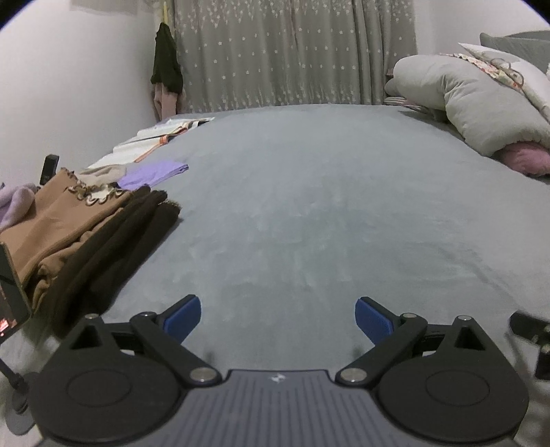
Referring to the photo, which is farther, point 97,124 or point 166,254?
point 97,124

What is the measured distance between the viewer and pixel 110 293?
215mm

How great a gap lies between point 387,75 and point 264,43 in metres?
1.17

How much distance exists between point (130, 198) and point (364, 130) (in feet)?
2.14

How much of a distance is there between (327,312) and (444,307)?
102 millimetres

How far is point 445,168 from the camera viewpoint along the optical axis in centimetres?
42.4

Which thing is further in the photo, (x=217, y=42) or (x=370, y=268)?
(x=217, y=42)

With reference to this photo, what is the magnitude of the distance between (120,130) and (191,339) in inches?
86.28

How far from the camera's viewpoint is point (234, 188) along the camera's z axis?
40.6 cm

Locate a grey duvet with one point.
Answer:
(481, 103)

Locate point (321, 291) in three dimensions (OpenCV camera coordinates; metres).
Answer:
(0.037, 0.044, 0.212)

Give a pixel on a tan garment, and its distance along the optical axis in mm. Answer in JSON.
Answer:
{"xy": [58, 227], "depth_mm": 248}

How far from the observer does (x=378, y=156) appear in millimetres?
488

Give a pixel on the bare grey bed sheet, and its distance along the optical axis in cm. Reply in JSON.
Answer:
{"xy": [309, 206], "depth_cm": 33.0}

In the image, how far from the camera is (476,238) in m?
0.24

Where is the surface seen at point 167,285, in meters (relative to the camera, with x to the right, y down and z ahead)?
(-0.108, 0.046, 0.232)

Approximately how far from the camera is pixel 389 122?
0.81 metres

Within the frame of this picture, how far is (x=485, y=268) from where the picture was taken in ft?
0.65

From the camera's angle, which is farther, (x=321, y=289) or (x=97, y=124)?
(x=97, y=124)

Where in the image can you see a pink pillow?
(526, 158)

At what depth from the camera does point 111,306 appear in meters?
0.21

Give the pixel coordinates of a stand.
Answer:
(10, 292)
